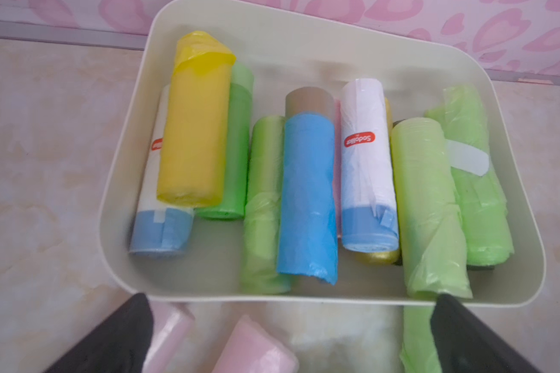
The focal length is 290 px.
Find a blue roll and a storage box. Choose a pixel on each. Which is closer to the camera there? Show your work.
Blue roll: at (307, 247), depth ≈ 20.3 cm
Storage box: at (296, 49), depth ≈ 33.0 cm
Compare the depths: 20.3 < 33.0
Closer to the camera: blue roll
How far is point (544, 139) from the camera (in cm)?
42.2
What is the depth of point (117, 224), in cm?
20.9
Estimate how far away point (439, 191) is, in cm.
23.8
